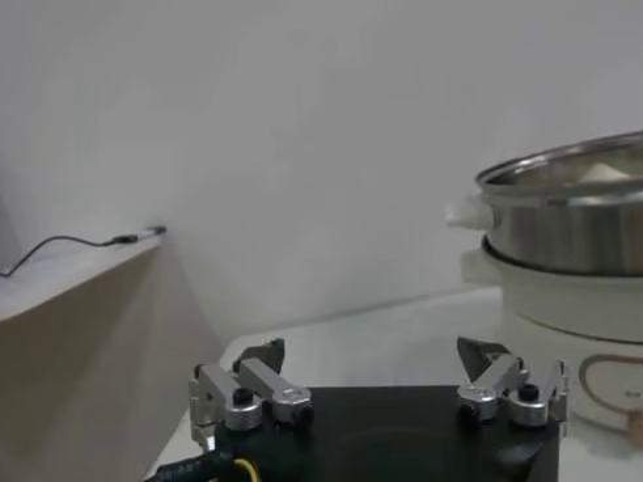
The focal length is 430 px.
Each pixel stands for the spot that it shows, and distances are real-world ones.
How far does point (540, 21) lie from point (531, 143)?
175 mm

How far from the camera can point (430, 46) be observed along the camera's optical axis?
638 mm

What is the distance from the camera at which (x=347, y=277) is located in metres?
0.736

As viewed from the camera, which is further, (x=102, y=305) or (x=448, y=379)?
(x=102, y=305)

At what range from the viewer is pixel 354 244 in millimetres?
722

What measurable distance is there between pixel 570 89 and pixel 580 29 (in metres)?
0.085

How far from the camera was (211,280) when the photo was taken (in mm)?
766

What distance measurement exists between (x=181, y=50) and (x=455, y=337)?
1.951 ft

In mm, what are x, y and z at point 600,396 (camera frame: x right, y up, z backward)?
(225, -125, -329)

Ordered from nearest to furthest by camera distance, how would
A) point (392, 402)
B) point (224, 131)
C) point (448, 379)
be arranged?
point (392, 402) → point (448, 379) → point (224, 131)

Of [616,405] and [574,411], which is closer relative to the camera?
[616,405]

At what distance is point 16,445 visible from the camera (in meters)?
0.891

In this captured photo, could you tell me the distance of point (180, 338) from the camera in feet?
2.620

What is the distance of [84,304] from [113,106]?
0.356m

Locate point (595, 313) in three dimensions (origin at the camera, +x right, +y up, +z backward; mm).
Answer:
(213, -57, -319)

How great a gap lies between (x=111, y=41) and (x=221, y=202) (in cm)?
29.9

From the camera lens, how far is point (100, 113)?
721mm

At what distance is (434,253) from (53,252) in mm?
652

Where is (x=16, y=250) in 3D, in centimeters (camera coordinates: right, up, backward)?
(-54.0, -1.8, -79.3)

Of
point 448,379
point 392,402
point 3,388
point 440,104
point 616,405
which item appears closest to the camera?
point 392,402

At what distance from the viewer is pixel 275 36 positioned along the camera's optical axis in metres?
0.663

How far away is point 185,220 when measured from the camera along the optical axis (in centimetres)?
74.6

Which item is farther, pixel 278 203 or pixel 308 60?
pixel 278 203
